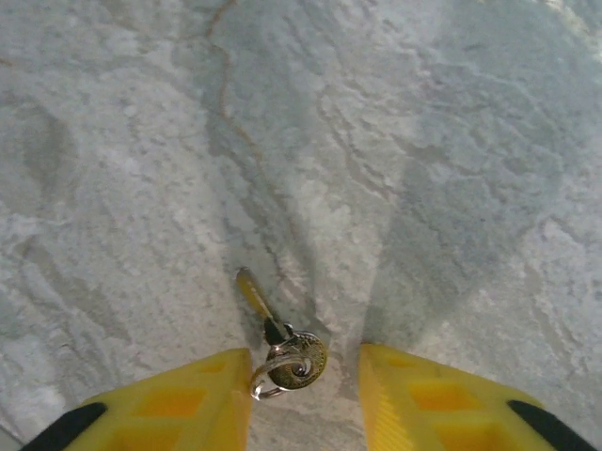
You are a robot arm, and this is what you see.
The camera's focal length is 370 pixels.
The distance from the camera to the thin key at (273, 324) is 0.090 metres.
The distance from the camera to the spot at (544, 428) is 0.056 metres.
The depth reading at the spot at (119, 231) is 0.092 metres.
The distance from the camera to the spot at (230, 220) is 0.089 metres.
